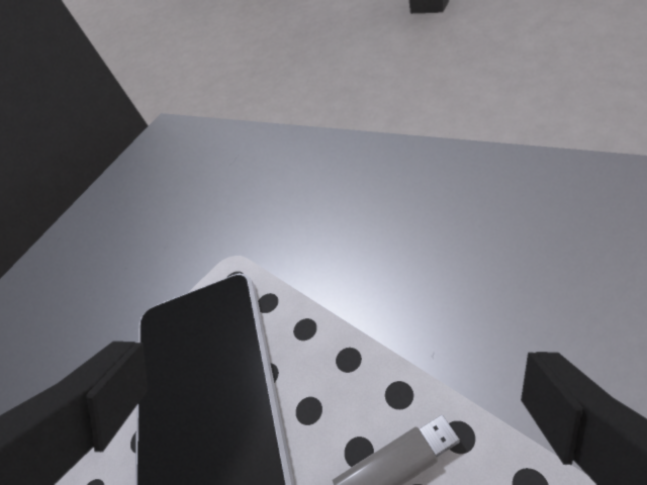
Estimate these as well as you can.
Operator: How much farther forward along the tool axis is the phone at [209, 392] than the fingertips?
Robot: 10.9 cm
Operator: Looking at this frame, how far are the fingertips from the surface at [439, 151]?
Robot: 23.9 cm
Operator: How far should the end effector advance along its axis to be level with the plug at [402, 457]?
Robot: 6.8 cm
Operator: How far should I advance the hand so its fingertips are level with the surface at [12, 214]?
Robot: 28.5 cm
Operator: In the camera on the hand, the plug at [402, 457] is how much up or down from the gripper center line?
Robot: down 8.0 cm
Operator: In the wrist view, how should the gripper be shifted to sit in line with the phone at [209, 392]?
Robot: left 6.4 cm / down 7.9 cm
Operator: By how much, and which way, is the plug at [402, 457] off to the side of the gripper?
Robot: right 2.7 cm
